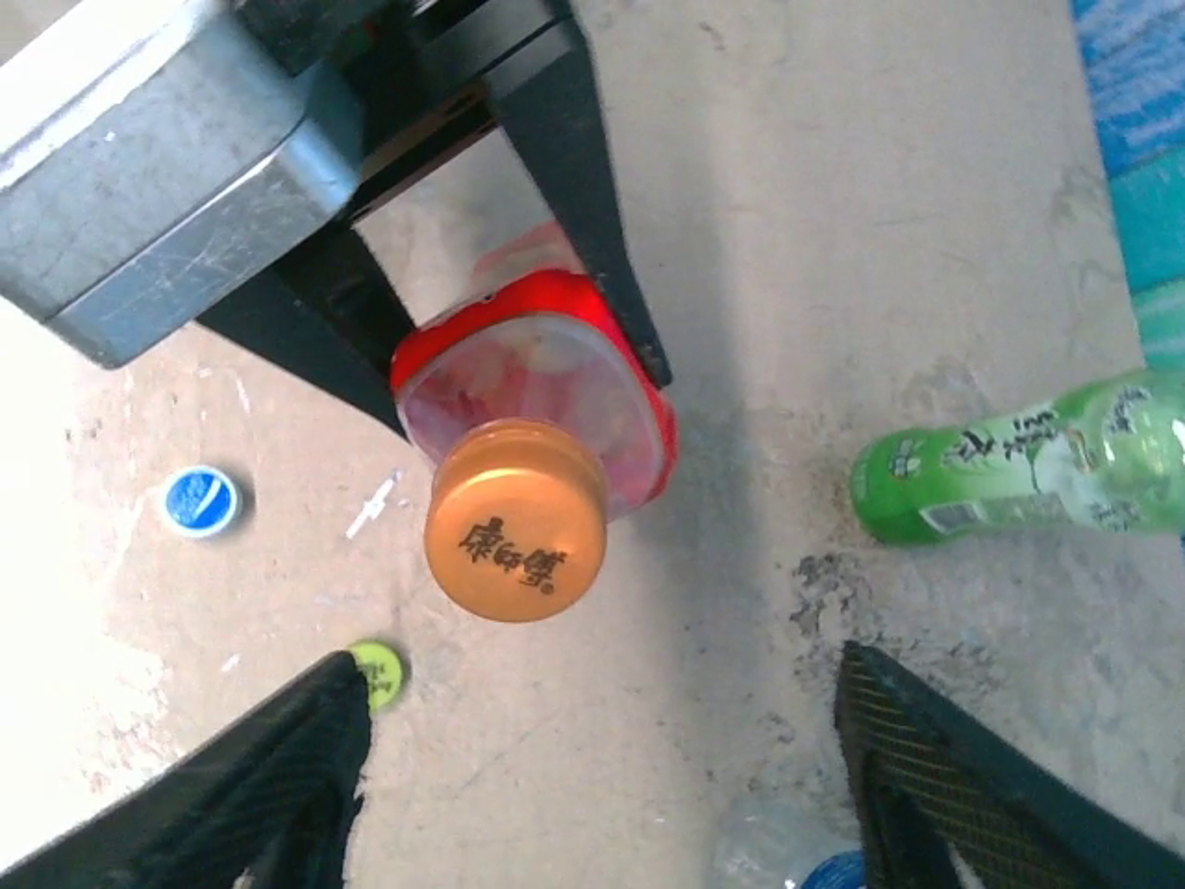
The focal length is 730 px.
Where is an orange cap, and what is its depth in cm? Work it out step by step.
Pixel: (521, 491)
Edges: (503, 621), (532, 421)
Apparent size = sqrt((532 - 503)**2 + (621 - 421)**2) = 202 px
Actual size ~ 3.3 cm
Depth = focal length * actual size / apparent size = 730 * 3.3 / 202 = 11.9 cm
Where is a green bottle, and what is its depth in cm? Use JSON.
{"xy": [1093, 458], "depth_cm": 28.5}
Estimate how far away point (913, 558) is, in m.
0.433
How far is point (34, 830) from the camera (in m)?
0.274
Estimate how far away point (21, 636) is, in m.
0.282
